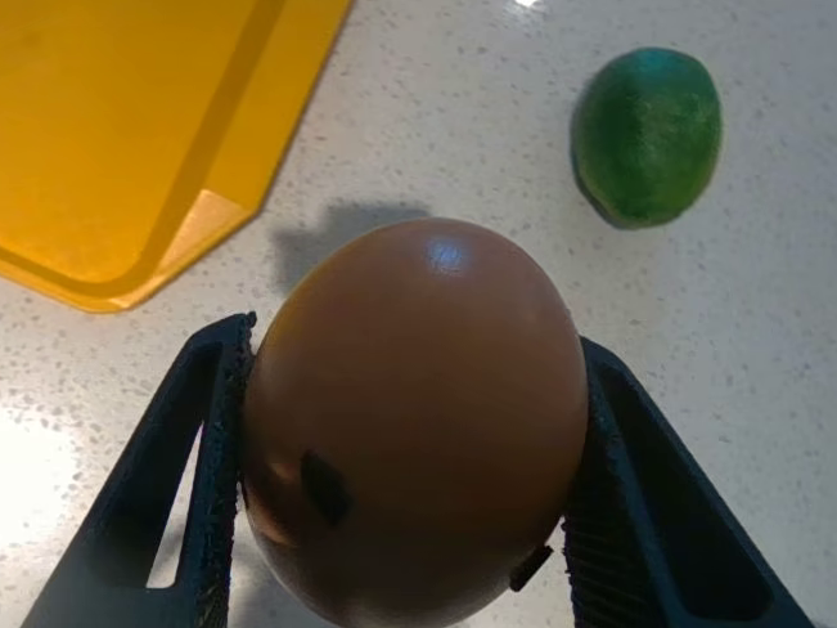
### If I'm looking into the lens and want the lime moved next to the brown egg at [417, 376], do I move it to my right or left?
right

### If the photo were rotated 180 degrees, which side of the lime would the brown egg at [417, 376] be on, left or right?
right

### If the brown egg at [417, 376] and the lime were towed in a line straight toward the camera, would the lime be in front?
no

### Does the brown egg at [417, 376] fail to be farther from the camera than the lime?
yes

